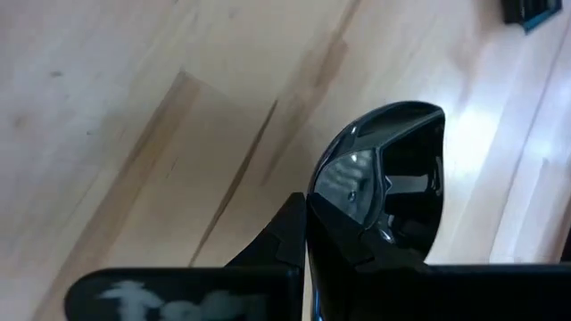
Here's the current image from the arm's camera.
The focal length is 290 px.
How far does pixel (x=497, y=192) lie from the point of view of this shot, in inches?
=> About 9.5 inches
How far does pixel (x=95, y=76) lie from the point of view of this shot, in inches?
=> About 4.2 inches
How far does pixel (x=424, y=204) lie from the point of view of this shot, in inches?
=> About 5.4 inches
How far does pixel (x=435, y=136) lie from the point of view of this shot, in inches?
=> About 5.3 inches
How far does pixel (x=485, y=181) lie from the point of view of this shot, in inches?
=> About 9.1 inches
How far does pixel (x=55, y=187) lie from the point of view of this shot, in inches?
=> About 4.1 inches
